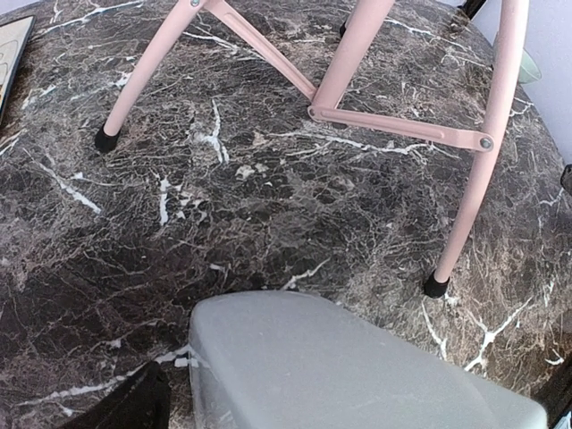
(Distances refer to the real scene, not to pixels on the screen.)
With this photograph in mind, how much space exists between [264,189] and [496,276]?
10.42 inches

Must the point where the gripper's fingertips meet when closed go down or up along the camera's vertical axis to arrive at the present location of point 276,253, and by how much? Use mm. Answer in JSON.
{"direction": "up", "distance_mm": 25}

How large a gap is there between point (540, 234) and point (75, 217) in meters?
0.534

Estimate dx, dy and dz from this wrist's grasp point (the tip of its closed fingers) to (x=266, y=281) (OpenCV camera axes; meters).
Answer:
(-0.011, -0.006, 0.132)

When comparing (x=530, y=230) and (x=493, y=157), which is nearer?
(x=493, y=157)

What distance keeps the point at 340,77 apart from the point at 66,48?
0.315 meters

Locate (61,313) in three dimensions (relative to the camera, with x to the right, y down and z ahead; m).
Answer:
(-0.162, 0.072, 0.181)

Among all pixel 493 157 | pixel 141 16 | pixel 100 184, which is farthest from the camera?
pixel 141 16

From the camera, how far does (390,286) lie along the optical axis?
0.797ft

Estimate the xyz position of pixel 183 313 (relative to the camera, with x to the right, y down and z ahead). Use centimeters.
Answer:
(-6.7, 6.9, 20.3)

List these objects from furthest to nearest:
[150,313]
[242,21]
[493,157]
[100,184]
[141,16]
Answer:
[141,16], [100,184], [150,313], [242,21], [493,157]

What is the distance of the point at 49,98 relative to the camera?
23.7 centimetres

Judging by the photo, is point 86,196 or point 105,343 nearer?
point 105,343

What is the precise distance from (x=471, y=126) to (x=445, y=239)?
0.190 m

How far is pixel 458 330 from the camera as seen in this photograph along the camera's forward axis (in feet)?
0.790

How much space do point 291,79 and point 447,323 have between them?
0.823ft

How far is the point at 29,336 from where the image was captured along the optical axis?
0.547ft

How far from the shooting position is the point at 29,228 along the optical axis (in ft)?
0.638

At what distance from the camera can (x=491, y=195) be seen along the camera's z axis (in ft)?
1.022

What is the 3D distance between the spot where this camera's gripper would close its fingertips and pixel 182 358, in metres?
0.129

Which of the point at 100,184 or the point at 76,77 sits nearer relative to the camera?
the point at 100,184

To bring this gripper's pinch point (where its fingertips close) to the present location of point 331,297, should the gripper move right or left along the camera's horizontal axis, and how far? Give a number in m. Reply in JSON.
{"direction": "right", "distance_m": 0.038}

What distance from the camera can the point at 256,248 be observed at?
231 mm

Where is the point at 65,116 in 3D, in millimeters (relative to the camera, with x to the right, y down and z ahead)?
(-204, -95, 235)

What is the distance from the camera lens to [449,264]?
20.8cm

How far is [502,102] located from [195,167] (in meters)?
0.222

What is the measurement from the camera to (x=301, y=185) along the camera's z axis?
0.849 ft
